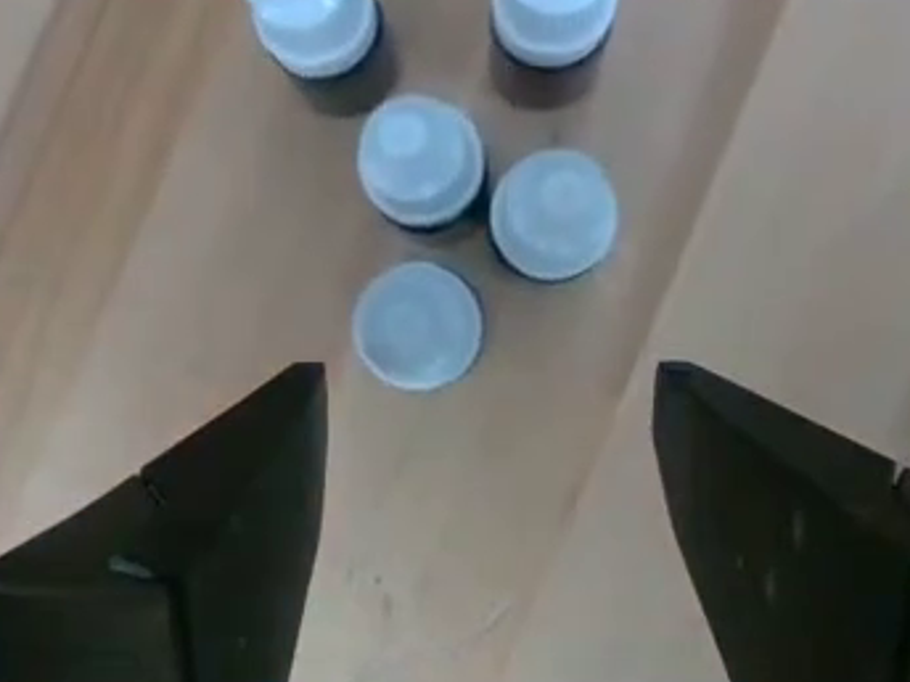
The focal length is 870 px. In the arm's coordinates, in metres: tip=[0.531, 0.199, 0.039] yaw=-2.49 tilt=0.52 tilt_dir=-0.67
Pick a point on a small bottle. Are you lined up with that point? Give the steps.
Small bottle: pixel (551, 204)
Where the gripper would land: (516, 405)
Error right in the picture ≈ 0.006 m
Error up in the picture ≈ 0.027 m
Picture right, in the arm's axes = (cos(yaw), sin(yaw)) = (cos(-2.49), sin(-2.49)) = (-0.795, -0.606)
Picture up, in the arm's axes = (-sin(yaw), cos(yaw)) = (0.606, -0.795)
Move = error right × picture right + error up × picture up = 0.006 × (-0.795, -0.606) + 0.027 × (0.606, -0.795) = (0.012, -0.025) m
Target = tip + move = (0.531, 0.199) + (0.012, -0.025) = (0.543, 0.174) m
Distance to move = √(0.012² + (-0.025)²) = 0.028 m
Lined up (within 0.02 m)? 0.028 ≥ 0.02, so no
